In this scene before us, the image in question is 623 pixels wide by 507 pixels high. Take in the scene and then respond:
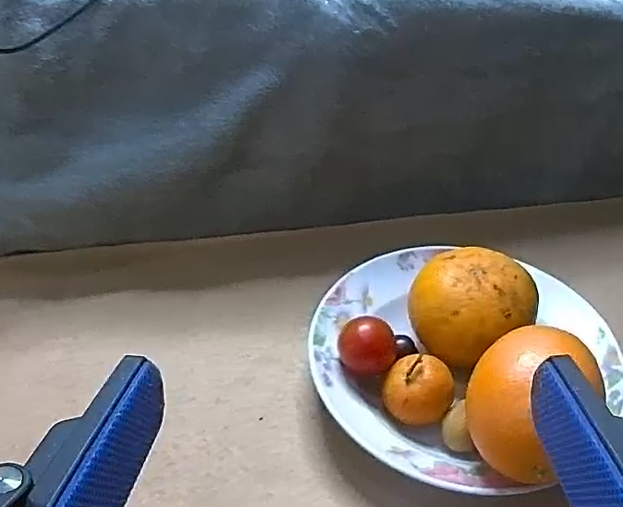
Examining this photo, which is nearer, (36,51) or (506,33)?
(36,51)

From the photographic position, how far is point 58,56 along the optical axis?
0.284 meters

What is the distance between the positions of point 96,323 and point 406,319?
0.616 ft

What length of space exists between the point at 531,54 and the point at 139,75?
0.257 meters

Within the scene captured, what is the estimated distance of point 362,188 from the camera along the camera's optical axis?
378 mm

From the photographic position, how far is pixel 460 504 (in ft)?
0.813

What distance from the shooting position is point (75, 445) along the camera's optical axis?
0.088 metres

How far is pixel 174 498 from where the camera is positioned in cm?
24.7

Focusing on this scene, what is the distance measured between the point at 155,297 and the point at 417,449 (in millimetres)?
186

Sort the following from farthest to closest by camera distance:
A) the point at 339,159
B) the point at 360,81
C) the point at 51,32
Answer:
the point at 339,159, the point at 360,81, the point at 51,32

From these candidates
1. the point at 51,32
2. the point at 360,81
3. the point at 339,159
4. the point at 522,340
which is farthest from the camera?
the point at 339,159

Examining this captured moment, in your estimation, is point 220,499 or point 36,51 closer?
point 220,499

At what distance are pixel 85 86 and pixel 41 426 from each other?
0.621 ft

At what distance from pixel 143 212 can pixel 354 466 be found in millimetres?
193

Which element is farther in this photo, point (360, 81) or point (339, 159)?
point (339, 159)

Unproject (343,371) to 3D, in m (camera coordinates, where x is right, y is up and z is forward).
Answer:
(0.016, -0.061, 0.292)

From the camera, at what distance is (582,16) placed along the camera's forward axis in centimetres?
34.2

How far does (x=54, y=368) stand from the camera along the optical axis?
30.0 cm

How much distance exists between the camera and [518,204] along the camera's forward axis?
1.409 feet

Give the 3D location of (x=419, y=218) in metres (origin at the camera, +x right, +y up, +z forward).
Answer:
(0.078, 0.025, 0.408)

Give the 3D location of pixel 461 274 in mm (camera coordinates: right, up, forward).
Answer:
(80, -12, 297)

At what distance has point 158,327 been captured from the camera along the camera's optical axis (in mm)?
332

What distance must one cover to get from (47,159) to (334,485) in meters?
0.241
